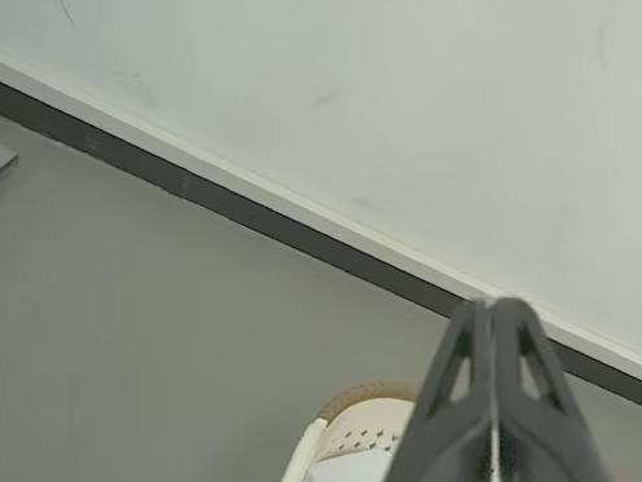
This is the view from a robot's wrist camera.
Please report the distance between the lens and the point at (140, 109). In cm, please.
Around 72.6 centimetres.

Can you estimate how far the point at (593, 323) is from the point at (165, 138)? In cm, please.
Straight line: 52.5 centimetres.

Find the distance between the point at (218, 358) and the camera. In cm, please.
It's 63.9 centimetres away.

